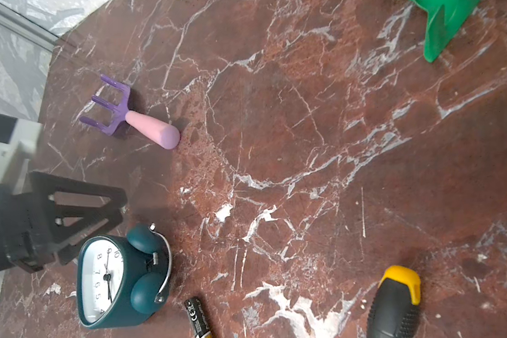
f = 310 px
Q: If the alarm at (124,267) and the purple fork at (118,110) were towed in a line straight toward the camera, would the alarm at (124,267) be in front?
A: yes
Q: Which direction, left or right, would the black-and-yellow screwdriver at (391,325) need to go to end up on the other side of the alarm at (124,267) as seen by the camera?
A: left
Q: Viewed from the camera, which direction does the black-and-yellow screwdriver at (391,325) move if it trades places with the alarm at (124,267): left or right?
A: left
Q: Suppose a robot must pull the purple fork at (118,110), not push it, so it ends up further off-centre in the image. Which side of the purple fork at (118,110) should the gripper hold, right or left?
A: left
